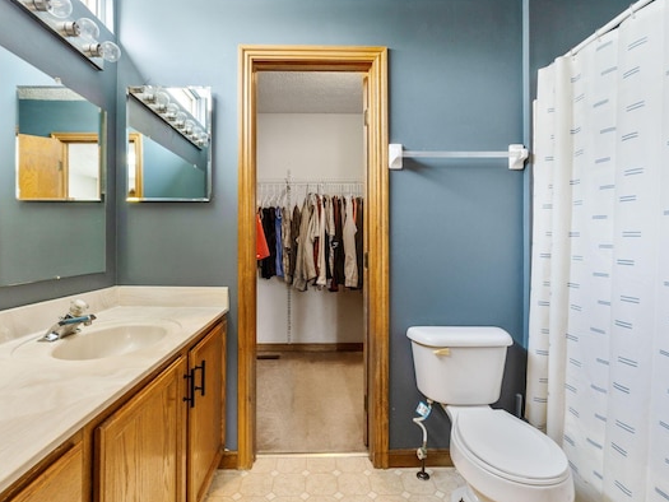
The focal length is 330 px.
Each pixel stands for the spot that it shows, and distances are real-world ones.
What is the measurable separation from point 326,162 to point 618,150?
236 cm

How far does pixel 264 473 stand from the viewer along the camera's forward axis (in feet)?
5.42

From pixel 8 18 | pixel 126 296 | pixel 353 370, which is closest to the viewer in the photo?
pixel 8 18

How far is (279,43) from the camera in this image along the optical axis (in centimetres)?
165

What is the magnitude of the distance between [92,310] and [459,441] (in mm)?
1633

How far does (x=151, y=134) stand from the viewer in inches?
65.2

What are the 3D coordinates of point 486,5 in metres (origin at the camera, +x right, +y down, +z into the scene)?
(0.78, -1.26, 1.70)

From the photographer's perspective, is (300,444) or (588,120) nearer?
(588,120)

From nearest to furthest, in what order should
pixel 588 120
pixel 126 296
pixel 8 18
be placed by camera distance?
pixel 8 18, pixel 588 120, pixel 126 296

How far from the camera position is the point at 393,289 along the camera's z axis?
1719mm

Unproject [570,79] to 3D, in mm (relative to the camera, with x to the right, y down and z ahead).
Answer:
(1055, -772, 1500)

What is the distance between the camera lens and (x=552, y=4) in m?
1.67

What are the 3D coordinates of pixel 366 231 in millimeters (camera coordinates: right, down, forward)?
(166, -107, 1761)

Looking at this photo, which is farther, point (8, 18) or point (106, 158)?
point (106, 158)

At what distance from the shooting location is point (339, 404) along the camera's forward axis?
2349 mm

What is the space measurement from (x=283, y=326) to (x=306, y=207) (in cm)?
121

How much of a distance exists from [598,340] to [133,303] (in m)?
2.09

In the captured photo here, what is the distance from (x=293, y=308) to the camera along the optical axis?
331 centimetres

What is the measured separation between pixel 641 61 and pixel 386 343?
4.86 feet

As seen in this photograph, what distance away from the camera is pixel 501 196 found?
1.75m

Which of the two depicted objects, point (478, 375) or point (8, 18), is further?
point (478, 375)

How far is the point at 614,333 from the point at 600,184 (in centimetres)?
58

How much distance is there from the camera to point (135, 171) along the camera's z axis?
164 centimetres
